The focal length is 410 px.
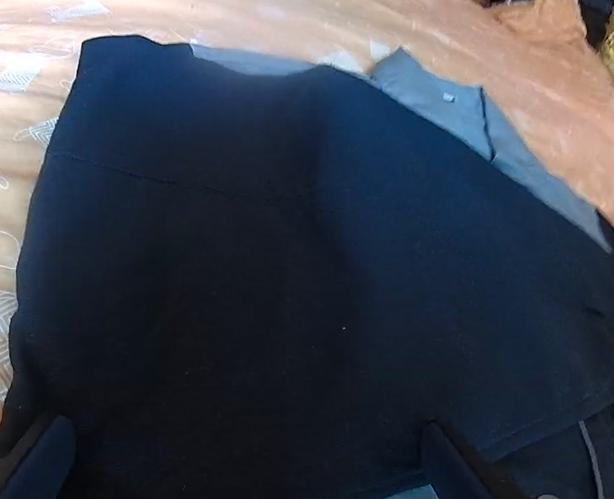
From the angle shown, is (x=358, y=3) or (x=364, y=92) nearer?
(x=364, y=92)

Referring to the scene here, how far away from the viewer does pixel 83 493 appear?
0.081 m

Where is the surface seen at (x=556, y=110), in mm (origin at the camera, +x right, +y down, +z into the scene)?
(450, -260, 619)

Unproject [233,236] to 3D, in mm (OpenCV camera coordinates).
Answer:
(-26, -5, 148)

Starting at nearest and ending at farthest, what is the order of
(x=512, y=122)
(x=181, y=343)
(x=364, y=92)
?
(x=181, y=343) < (x=364, y=92) < (x=512, y=122)

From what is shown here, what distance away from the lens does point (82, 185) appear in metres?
0.138

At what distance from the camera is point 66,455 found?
80 millimetres

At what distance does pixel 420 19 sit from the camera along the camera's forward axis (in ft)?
2.012

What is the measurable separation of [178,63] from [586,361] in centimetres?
28.2

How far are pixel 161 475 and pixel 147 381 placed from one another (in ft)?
0.088

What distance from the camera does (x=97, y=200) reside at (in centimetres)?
13.6

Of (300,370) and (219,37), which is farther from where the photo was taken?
(219,37)

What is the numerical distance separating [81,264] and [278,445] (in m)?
0.083

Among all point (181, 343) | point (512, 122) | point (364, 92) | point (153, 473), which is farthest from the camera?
point (512, 122)

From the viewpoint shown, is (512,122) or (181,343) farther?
(512,122)

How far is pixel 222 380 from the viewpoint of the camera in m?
0.114

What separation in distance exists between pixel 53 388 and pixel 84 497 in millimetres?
31

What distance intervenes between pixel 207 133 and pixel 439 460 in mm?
157

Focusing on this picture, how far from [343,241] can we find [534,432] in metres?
0.122

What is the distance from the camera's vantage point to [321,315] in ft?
0.464

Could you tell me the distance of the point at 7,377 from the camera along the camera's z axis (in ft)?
0.308

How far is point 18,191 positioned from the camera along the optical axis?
13.2 centimetres

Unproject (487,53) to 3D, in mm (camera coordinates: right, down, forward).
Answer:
(342, -368, 661)
